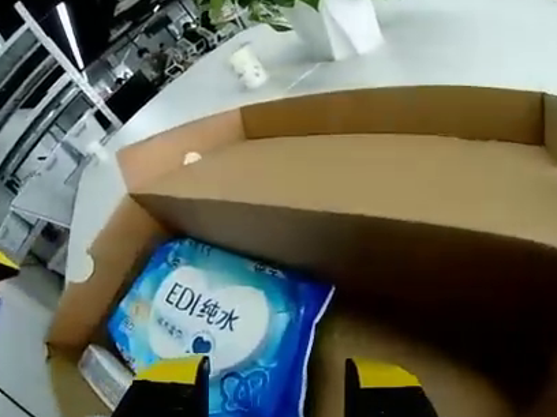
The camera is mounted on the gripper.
line length the wipes pack at (216, 335) to the spot at pixel (352, 53): 17.9 in
estimated depth of the wipes pack at (216, 335): 6.5 in
the spot at pixel (167, 191) observed depth: 7.2 in
the spot at pixel (352, 53) z-depth: 16.5 in
camera depth of the box at (400, 207): 3.7 in
the spot at pixel (443, 258) range from camera: 3.5 in
